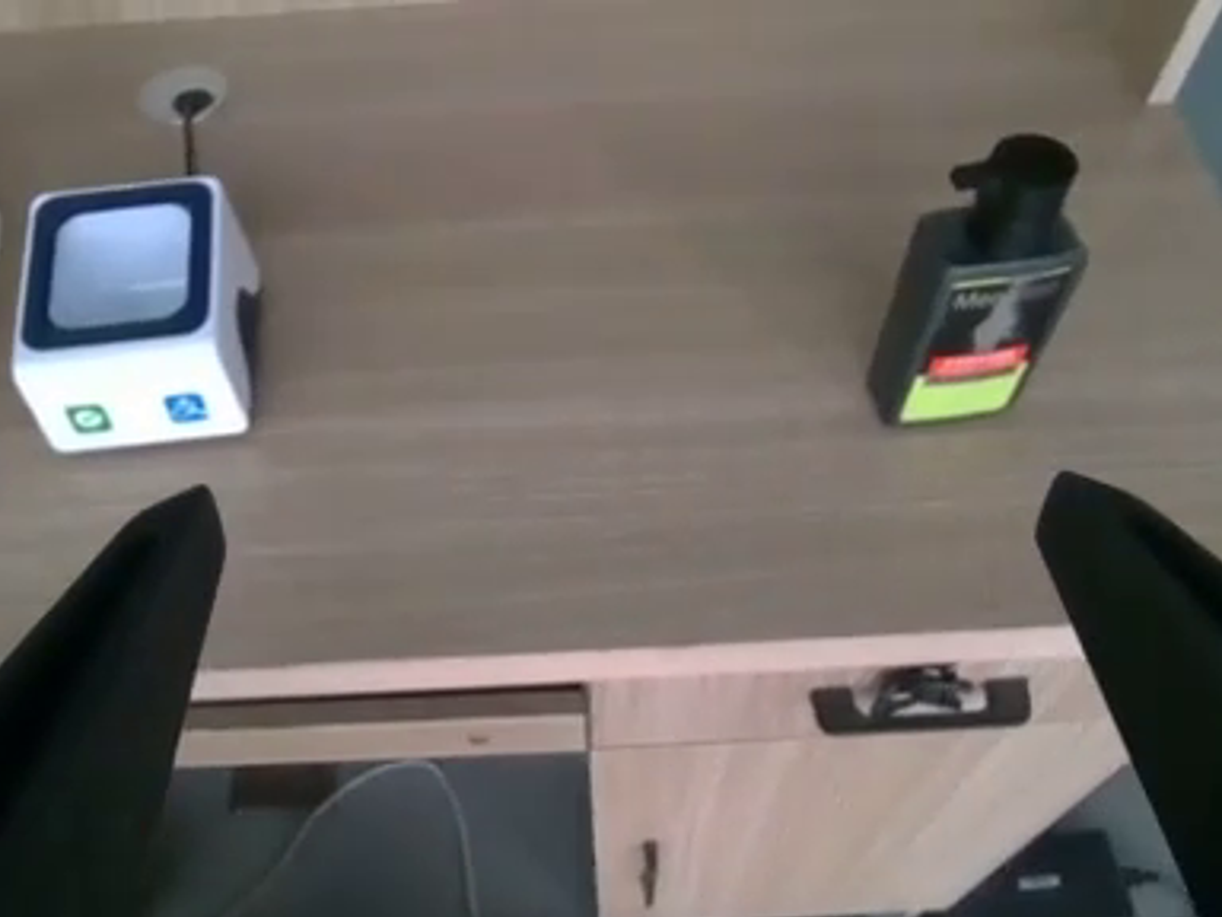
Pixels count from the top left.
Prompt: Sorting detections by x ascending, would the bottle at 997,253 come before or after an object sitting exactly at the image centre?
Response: after

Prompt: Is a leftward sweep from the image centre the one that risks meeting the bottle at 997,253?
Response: no

